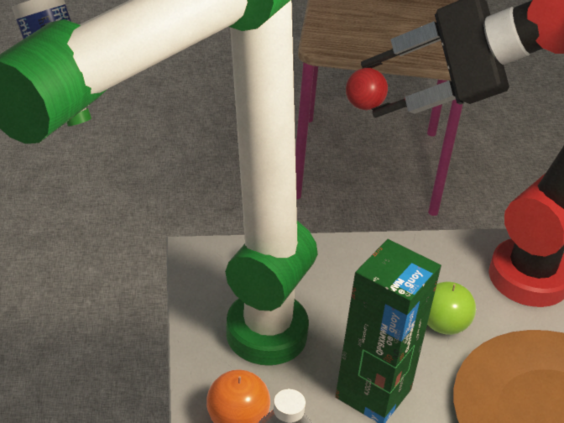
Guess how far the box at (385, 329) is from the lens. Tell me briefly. 0.99 metres, roughly.
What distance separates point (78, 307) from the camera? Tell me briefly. Roughly 2.19 metres from the viewpoint.
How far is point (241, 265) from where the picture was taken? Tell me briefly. Approximately 1.06 metres.
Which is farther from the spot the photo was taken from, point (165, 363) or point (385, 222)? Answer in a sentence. The farther one is point (385, 222).
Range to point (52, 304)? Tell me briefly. 2.19 metres.
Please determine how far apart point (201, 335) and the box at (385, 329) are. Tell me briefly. Looks like 0.28 metres.
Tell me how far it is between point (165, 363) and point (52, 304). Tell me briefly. About 0.33 metres apart.
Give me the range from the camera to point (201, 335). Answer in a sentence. The depth is 1.17 metres.
